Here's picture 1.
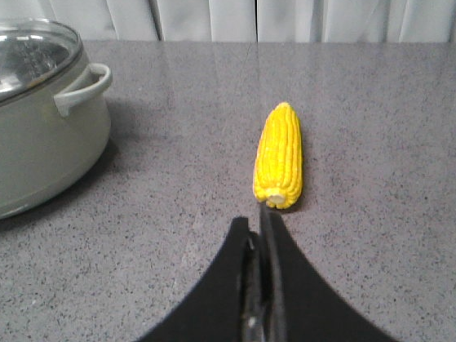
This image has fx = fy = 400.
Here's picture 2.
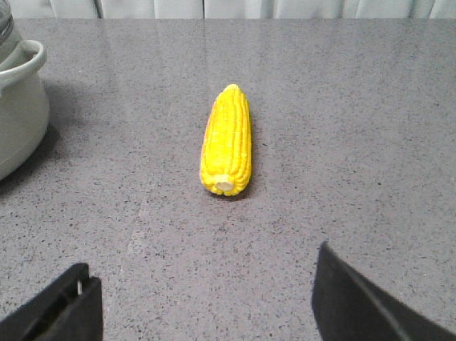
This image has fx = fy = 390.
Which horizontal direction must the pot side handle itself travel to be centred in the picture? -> right
